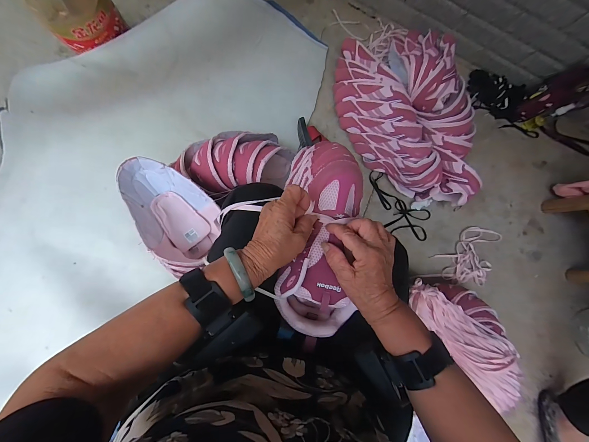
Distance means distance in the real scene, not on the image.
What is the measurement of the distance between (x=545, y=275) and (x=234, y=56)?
49.44 inches

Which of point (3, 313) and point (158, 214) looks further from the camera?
point (3, 313)

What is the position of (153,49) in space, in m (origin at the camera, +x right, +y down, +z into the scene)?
(-0.360, -0.437, 0.641)

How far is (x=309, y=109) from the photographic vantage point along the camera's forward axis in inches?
32.44

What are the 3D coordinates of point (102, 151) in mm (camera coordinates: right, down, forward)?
(-555, -199, 726)

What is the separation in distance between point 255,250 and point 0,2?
1.15 m

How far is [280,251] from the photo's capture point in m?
0.29

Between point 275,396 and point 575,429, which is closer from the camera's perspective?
point 275,396

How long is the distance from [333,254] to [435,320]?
50.6 centimetres

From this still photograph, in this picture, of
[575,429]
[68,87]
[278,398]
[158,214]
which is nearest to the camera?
[278,398]

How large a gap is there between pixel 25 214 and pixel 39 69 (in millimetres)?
395

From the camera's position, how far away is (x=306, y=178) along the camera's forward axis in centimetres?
42.7

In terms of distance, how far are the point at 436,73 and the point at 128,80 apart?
2.608 ft

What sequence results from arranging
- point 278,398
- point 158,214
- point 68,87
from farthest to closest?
point 68,87 → point 158,214 → point 278,398

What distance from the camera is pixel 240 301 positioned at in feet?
0.93

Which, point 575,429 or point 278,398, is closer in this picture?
point 278,398

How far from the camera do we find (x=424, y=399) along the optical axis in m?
0.27

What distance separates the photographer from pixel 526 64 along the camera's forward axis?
0.78 meters

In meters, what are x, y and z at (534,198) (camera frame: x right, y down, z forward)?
(0.845, -0.078, 0.886)

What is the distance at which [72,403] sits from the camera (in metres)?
0.19

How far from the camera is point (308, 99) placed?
2.680ft

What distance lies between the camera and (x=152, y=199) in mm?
519

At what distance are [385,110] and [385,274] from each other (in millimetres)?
572
